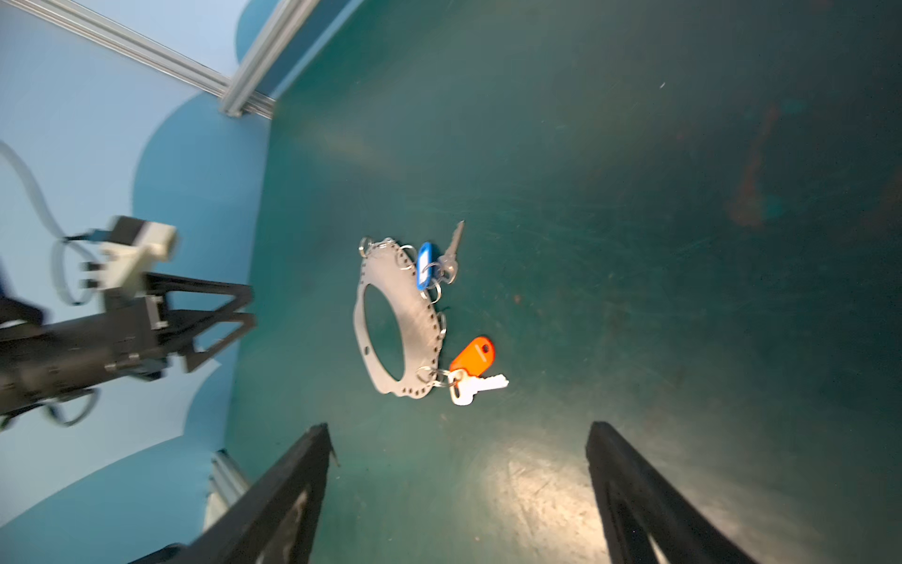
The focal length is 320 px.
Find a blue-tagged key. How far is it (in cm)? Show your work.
Position in the image: (427, 251)
Edges: (424, 289), (426, 242)
Size in the image = √((426 - 424)² + (289 - 242)²) = 47 px
Actual size ≈ 4.2 cm
Distance from the camera = focal length · actual size / size in the image = 320 · 4.2 / 47 = 28.6 cm
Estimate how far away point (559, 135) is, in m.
0.23
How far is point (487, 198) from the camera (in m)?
0.27
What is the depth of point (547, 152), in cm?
23.6
